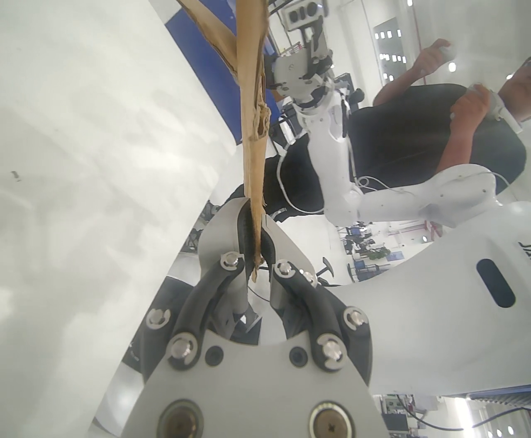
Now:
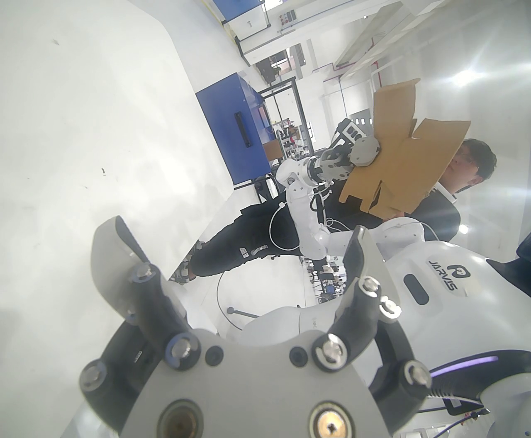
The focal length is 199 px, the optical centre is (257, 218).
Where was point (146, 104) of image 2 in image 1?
[78, 50]
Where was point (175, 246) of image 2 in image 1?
[157, 249]
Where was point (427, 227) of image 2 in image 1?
[499, 177]
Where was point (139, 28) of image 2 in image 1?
out of view
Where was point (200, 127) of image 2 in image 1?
[175, 69]
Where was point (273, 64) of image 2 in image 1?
out of view
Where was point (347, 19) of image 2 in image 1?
out of view
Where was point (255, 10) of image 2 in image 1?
out of view
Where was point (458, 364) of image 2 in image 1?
out of view
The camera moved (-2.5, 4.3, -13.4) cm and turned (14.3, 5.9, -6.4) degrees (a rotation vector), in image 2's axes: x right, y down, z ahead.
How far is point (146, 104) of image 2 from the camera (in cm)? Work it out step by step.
Match in image 1: (78, 50)
Lens distortion: too large to triangulate
Depth by eye ≈ 43.4 cm
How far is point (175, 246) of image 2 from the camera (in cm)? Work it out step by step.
Match in image 1: (157, 249)
Lens distortion: small
With the camera's turn undone = (157, 249) rotated by (-14.3, -5.9, 6.4) degrees = (115, 292)
Disparity in x = 115 − 175 = -60 px
Pixels from centre = 115 − 257 = -142 px
Depth = (focal length × move right − pixels from centre × move ahead) ÷ disparity = (199 × (-2.5) − (-142) × (-13.4)) ÷ (-60) = (-497.5 − 1902.8) ÷ (-60) = -2400.3 ÷ (-60) = 40.0 cm
